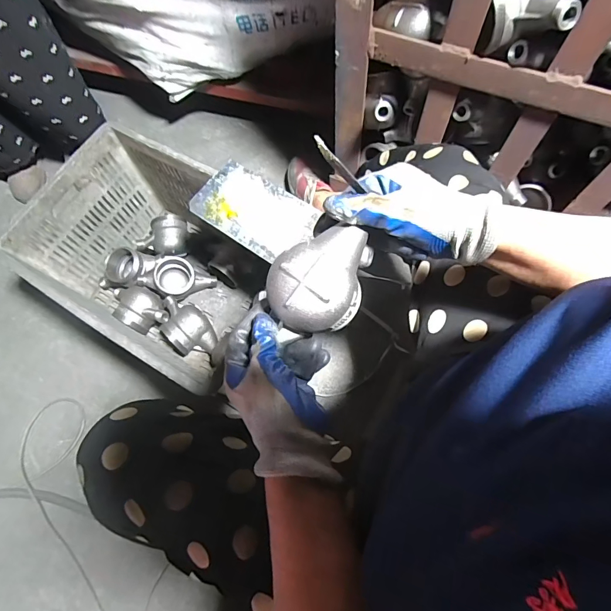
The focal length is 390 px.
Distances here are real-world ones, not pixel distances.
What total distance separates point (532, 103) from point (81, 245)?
81.5cm

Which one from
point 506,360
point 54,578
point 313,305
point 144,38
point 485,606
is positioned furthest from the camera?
point 144,38

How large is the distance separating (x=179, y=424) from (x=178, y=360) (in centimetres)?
41.9

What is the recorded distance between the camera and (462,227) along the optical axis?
31.6cm

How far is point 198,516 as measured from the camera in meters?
0.34

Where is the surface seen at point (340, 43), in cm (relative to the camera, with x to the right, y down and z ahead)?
(5.0, -36.8, 54.1)

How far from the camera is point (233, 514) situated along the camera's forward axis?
1.138 feet

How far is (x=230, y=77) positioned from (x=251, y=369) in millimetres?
819

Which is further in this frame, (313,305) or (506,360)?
(313,305)

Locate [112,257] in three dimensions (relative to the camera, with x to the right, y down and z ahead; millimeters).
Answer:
(-409, -102, 816)

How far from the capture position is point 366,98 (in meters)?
0.63

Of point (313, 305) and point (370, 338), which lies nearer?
point (313, 305)

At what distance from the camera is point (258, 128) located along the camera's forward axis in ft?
3.39

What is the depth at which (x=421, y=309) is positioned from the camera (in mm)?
488

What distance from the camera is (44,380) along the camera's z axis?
818 millimetres

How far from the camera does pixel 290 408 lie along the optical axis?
11.46 inches

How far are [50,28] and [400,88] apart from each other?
25.80 inches

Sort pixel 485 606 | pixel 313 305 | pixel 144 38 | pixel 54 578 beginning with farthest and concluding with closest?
pixel 144 38 > pixel 54 578 > pixel 313 305 > pixel 485 606

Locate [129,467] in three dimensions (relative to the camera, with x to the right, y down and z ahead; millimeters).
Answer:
(-167, 154, 366)

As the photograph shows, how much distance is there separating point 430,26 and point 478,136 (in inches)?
7.53

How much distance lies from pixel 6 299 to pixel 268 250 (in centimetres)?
70.6

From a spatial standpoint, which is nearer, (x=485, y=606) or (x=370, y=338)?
(x=485, y=606)

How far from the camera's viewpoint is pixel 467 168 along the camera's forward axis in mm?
498
